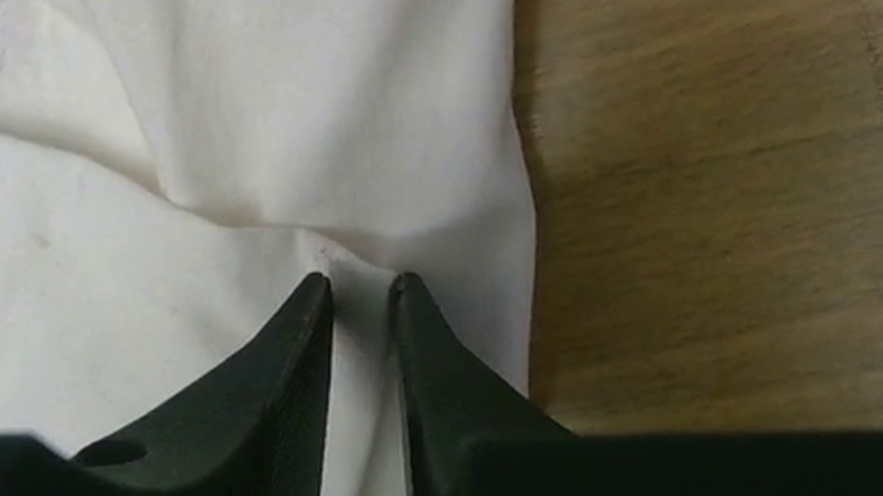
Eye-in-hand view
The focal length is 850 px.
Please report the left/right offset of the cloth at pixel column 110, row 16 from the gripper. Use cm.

left by 4.4 cm

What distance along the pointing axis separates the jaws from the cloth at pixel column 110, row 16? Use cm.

3.9 cm

